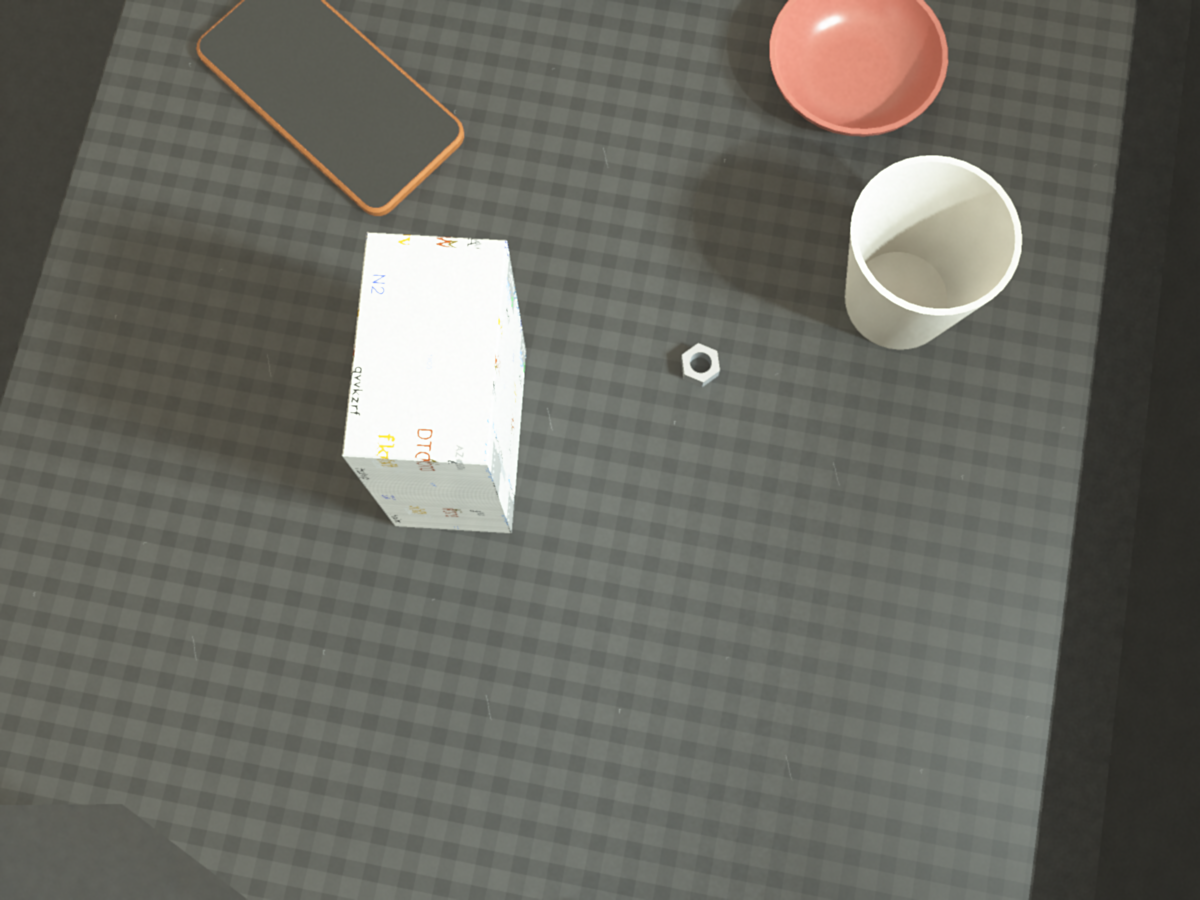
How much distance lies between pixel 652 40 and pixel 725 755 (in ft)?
1.35

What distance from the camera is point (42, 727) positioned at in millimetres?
739

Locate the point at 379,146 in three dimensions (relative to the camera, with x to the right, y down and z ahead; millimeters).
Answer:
(-126, -173, 808)

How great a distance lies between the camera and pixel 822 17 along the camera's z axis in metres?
0.82

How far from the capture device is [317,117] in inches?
31.99

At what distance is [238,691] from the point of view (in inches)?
29.24

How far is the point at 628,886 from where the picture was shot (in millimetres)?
719

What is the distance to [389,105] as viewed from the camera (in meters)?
0.81

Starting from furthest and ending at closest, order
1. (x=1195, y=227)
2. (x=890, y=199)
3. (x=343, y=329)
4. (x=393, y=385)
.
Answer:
(x=1195, y=227), (x=343, y=329), (x=890, y=199), (x=393, y=385)

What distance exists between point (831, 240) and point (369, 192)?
0.863 feet

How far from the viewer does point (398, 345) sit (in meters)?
0.62

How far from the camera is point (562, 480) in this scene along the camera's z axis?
2.525 ft

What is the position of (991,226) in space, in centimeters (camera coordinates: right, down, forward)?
(20.1, -11.5, 72.6)

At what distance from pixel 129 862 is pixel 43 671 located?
0.23 meters

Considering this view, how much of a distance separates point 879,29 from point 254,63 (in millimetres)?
364

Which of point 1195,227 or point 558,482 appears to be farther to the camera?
point 1195,227

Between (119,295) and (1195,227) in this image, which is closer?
(119,295)
